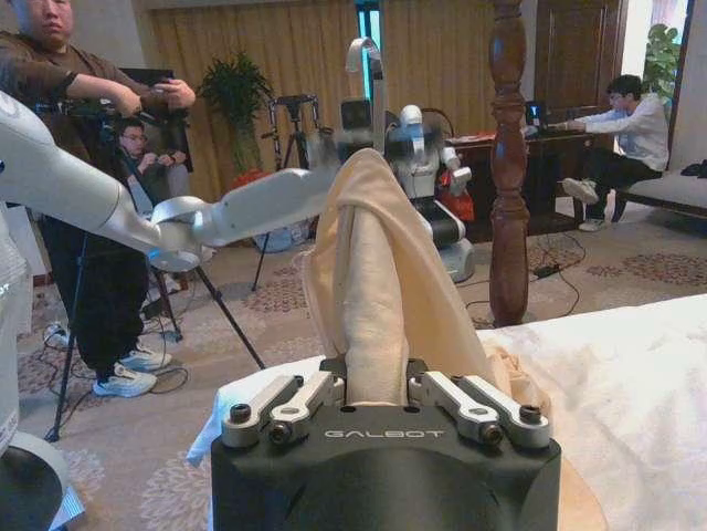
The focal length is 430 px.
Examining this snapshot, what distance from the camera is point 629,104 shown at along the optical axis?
10.904 ft

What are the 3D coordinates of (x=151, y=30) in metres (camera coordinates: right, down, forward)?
(-1.884, -2.281, 4.119)

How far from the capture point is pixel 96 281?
67.11 inches

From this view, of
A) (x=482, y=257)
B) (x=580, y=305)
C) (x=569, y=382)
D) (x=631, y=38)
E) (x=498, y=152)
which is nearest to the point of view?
(x=569, y=382)

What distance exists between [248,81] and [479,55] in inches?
107.30

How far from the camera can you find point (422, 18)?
4.801 metres

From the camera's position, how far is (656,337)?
2.712 ft

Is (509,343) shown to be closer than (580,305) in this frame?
Yes

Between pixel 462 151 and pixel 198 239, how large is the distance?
9.513 feet

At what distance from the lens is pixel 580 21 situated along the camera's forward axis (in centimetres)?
435.1

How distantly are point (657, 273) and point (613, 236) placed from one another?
81.6 centimetres

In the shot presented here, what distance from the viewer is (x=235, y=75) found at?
4.269 metres

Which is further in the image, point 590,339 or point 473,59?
point 473,59

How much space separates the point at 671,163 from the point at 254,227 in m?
4.663

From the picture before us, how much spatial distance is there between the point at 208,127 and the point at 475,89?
3141 mm

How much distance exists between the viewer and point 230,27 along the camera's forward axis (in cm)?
433.2

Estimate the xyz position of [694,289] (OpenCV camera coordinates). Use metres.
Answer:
(1.976, 0.123, 2.441)

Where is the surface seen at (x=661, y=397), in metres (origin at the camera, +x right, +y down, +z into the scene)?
(0.494, 0.205, 0.674)

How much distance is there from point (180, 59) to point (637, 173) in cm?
434.4

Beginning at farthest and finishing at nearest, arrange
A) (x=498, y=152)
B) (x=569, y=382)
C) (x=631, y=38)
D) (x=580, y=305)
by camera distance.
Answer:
(x=631, y=38), (x=580, y=305), (x=498, y=152), (x=569, y=382)

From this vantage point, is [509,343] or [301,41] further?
[301,41]

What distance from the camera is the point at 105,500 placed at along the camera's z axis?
136.6 cm

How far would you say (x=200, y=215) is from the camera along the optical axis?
715mm
